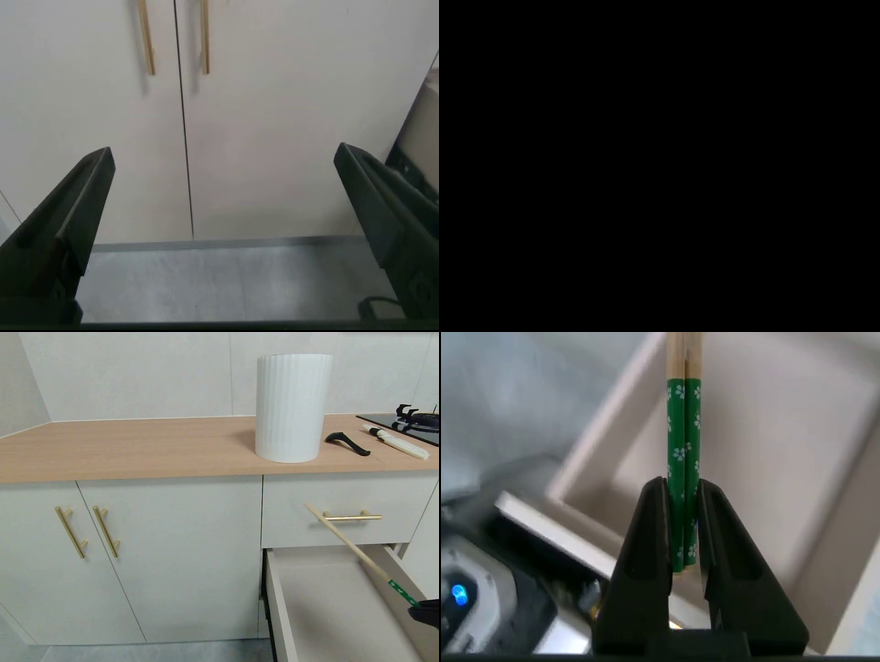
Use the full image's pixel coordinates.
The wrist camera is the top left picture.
From where the camera is, is the cabinet doors located at (x=190, y=119) the more distant one compared to the spot at (x=260, y=43)? Answer yes or no.
=> Yes.
Distance from camera to the spot at (x=104, y=71): does it exceed 32 in? Answer yes or no.
=> No.
The cabinet doors located at (x=190, y=119) from the spot at (x=149, y=57), distance?
=> Approximately 5 in.
which is deeper the spot at (x=277, y=201) or the spot at (x=149, y=57)
=> The spot at (x=277, y=201).
